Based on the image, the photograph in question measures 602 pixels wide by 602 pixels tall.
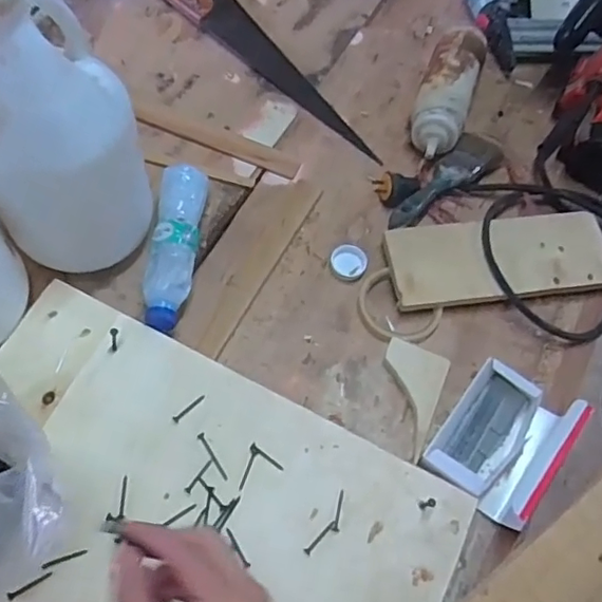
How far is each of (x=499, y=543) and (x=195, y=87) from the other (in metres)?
0.638

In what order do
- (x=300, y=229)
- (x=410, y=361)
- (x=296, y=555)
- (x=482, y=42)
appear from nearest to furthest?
1. (x=296, y=555)
2. (x=410, y=361)
3. (x=300, y=229)
4. (x=482, y=42)

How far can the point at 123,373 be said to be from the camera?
57.9 centimetres

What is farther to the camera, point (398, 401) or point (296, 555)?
point (398, 401)

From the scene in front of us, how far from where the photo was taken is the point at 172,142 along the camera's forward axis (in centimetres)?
73.9

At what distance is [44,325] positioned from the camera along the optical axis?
1.960 feet

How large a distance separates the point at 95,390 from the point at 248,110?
406 millimetres

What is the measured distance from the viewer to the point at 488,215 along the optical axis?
698 millimetres

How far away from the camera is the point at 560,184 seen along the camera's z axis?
74.6 centimetres

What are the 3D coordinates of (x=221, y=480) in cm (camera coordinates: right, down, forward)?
(-7.3, 16.4, 54.6)

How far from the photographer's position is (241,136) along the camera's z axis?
75.0cm

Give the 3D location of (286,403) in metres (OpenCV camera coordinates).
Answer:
(-0.014, 0.102, 0.590)

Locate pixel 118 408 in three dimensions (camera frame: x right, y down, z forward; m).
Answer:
(-0.172, 0.101, 0.564)

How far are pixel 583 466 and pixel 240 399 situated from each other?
0.357 metres

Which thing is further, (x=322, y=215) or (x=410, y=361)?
(x=322, y=215)

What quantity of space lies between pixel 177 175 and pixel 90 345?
0.675ft

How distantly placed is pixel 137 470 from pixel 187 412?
0.068m

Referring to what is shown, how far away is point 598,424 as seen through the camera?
2.077ft

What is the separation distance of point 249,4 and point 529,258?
1.728 ft

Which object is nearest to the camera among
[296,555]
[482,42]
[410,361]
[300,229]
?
[296,555]

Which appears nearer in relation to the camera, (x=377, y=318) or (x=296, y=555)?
(x=296, y=555)

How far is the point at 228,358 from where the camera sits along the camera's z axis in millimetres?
622

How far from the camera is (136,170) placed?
23.10 inches
